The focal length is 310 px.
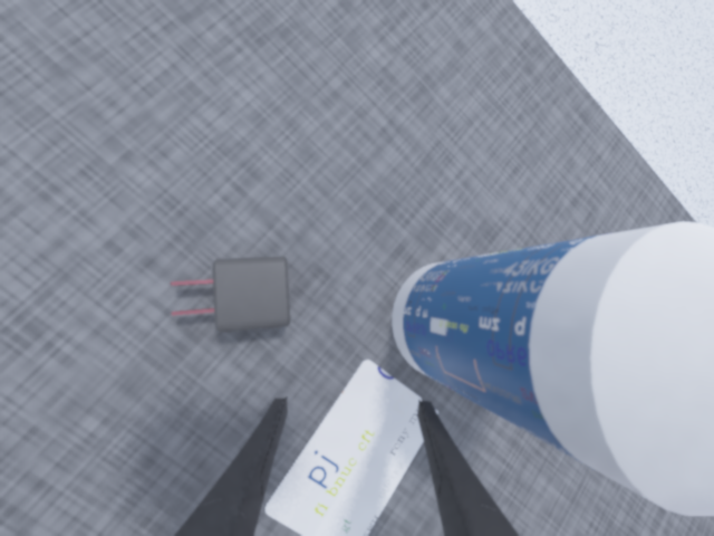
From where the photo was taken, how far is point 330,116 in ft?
0.560

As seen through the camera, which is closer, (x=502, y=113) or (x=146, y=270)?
(x=146, y=270)

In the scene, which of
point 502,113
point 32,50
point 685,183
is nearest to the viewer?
point 32,50

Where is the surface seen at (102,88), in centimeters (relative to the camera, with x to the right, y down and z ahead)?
(-11.7, -8.3, 14.3)

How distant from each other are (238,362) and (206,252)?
0.055 metres

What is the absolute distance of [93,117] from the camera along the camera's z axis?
0.465 ft

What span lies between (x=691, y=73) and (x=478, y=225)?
1.875m

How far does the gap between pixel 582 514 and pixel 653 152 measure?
153.3 centimetres

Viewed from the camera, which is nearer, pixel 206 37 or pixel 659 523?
pixel 206 37

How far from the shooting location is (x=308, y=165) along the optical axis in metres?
0.166

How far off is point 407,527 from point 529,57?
0.976 feet

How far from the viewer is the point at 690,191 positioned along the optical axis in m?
1.233

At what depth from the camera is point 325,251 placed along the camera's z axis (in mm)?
165

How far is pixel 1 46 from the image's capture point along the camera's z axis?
13.5 centimetres

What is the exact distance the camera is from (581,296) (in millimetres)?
70

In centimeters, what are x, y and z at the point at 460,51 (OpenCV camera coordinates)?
(6.5, -13.6, 19.6)

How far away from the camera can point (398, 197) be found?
17.8cm
